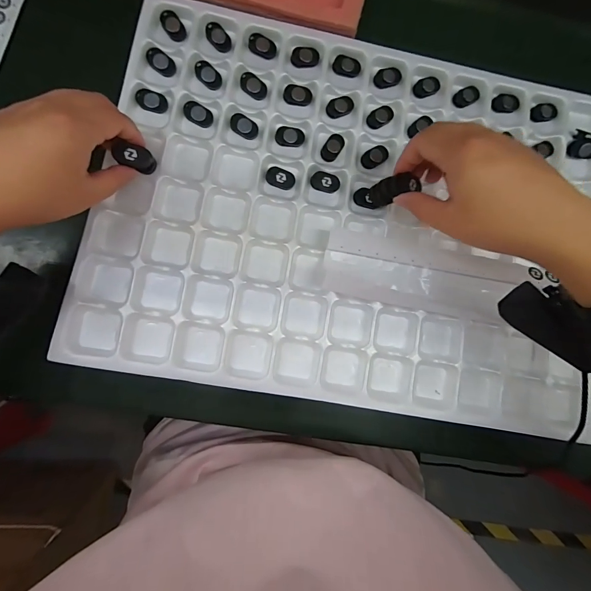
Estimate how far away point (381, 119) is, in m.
0.342
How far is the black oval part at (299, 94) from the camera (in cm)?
34.0
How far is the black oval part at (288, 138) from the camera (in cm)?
33.7
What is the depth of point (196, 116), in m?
0.323
